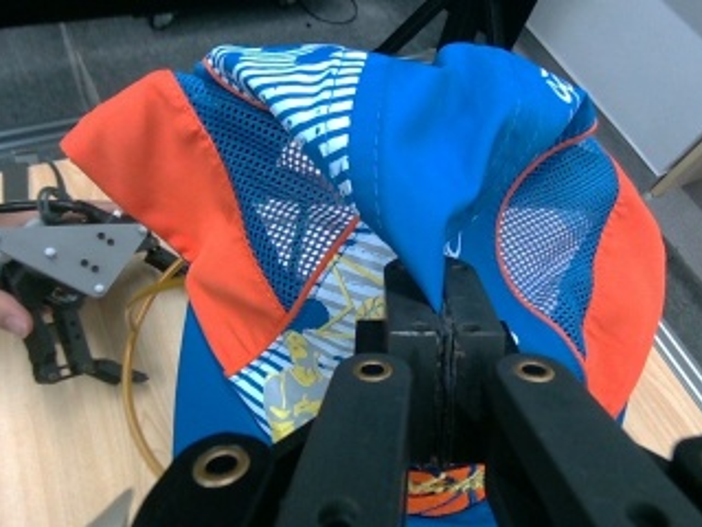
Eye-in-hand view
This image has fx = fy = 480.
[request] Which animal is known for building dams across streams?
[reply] The beaver
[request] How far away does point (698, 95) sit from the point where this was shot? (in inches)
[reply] 46.6
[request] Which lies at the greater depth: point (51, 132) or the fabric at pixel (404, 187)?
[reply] point (51, 132)
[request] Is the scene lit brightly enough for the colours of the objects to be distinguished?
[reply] Yes, it is well lit
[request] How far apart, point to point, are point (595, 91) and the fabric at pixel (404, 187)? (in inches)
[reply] 65.0
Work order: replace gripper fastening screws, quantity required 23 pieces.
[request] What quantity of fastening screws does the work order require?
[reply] 23 pieces
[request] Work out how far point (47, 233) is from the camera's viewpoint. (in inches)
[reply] 11.8
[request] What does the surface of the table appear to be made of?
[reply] Light-coloured wood
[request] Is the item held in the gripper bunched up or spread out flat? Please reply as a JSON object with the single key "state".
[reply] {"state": "bunched up"}
